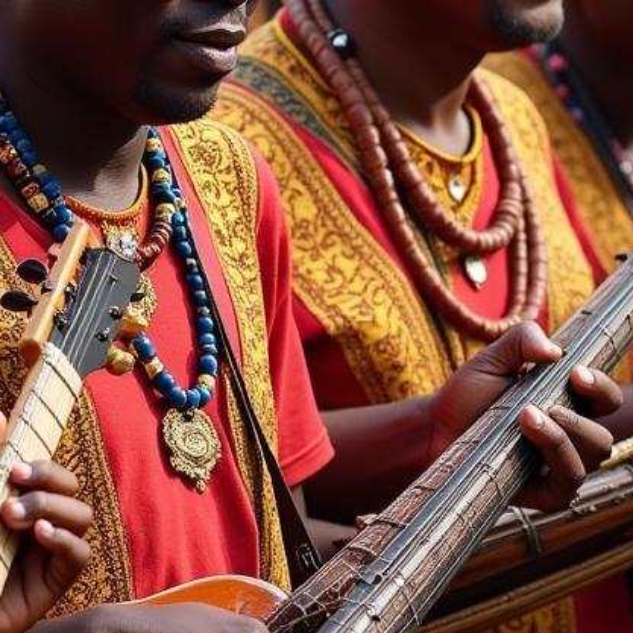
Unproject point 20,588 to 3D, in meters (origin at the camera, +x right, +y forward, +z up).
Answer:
(-0.36, 3.12, -0.33)

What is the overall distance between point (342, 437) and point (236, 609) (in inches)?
31.1

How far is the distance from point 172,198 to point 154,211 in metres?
0.03

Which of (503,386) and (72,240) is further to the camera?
(503,386)

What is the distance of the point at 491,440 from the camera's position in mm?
3643

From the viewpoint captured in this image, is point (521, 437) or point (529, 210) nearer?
point (521, 437)

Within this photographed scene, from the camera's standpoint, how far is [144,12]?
3.40m

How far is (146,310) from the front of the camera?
3.48 m

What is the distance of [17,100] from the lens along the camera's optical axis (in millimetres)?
3498

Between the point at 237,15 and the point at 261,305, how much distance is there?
0.48m

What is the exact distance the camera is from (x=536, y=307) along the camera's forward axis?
435cm

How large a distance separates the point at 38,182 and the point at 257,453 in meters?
0.50

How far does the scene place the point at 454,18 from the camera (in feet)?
14.0

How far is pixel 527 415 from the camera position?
3.66m

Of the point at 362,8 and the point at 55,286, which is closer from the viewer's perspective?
the point at 55,286

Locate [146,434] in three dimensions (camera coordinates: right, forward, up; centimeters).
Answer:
(-23, 345, -16)

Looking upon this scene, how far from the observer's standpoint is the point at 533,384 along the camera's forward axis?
378 centimetres

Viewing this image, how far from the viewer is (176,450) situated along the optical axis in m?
3.47

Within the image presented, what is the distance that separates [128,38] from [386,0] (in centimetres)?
103

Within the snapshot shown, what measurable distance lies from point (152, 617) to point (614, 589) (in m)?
1.41

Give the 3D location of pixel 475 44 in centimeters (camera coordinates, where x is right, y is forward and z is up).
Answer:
(27, 430, 47)
